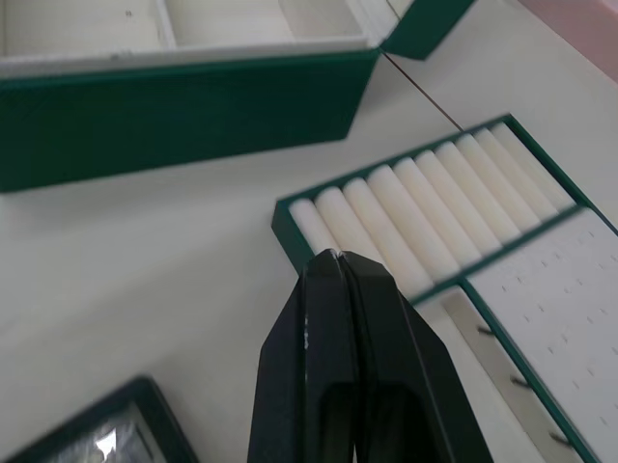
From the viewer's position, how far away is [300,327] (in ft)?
0.215

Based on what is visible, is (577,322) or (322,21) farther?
(322,21)

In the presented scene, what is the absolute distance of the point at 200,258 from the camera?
0.165m

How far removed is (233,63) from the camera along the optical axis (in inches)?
5.57

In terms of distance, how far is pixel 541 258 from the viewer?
0.176 meters

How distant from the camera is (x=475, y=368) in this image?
0.526ft

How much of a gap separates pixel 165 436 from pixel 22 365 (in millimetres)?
60

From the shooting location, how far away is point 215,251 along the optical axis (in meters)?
0.168

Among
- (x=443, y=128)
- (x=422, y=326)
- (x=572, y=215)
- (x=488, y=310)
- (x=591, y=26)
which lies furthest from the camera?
(x=591, y=26)

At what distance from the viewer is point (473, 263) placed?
0.168 meters

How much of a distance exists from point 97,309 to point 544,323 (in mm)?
185

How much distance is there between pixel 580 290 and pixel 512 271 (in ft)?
0.112

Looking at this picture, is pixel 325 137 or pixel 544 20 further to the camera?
pixel 544 20

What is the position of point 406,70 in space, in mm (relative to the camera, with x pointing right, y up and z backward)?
(66, 107, -251)

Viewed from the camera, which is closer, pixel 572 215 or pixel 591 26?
pixel 572 215

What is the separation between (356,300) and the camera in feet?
0.228

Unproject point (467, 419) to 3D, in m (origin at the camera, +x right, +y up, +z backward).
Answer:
(0.024, -0.029, -0.057)

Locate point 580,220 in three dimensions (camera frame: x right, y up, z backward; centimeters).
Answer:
(14.0, 0.5, -19.1)

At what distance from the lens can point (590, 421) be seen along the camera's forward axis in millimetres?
144

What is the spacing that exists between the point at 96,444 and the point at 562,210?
0.740 feet

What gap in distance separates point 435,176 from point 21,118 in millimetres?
177

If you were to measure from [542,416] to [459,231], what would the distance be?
8.2cm

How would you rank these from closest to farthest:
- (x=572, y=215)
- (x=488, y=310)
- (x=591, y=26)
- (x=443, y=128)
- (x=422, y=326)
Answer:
(x=422, y=326), (x=488, y=310), (x=572, y=215), (x=443, y=128), (x=591, y=26)
